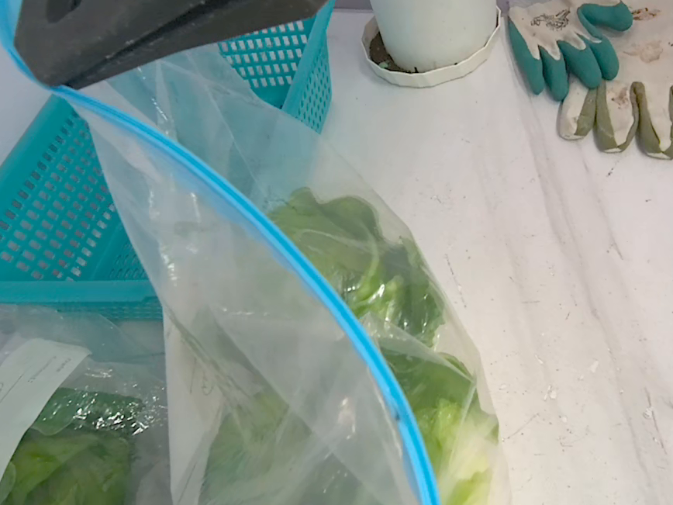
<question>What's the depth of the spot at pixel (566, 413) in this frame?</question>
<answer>Roughly 13.4 inches from the viewpoint.</answer>
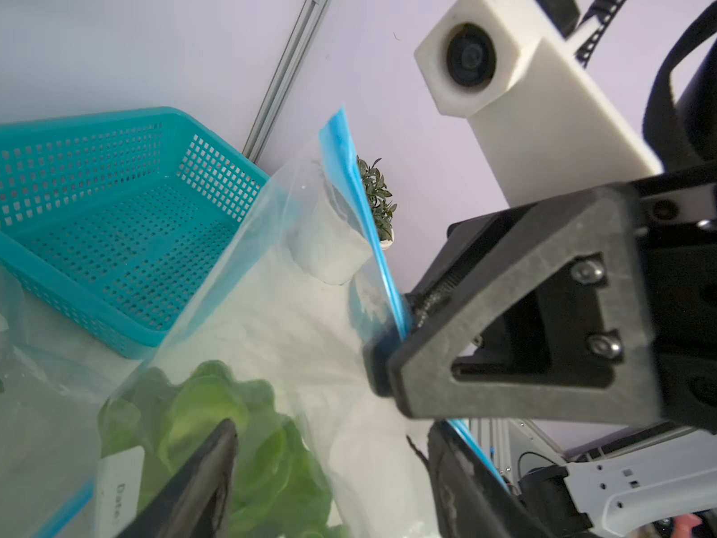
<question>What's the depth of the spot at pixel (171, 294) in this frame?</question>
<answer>Roughly 15.2 inches from the viewpoint.</answer>
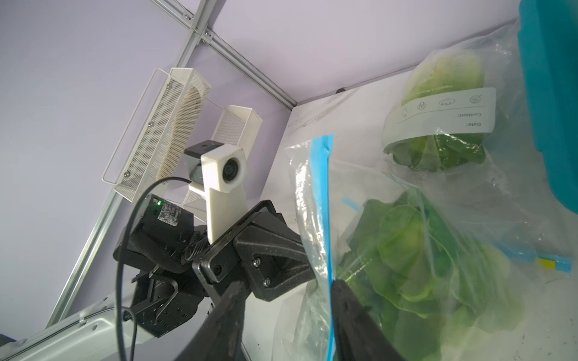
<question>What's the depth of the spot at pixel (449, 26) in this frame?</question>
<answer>Roughly 14.3 inches from the viewpoint.</answer>
